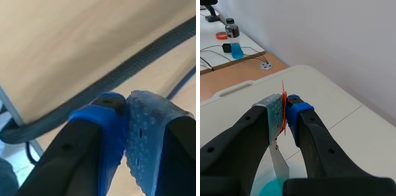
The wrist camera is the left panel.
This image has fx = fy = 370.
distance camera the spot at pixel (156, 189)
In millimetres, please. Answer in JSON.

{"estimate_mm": 112}

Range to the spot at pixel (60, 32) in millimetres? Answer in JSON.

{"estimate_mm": 337}

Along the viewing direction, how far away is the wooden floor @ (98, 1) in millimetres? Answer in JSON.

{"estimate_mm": 330}

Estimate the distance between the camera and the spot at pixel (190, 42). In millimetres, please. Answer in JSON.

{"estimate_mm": 347}

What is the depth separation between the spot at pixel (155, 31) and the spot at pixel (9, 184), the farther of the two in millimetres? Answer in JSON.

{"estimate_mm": 705}

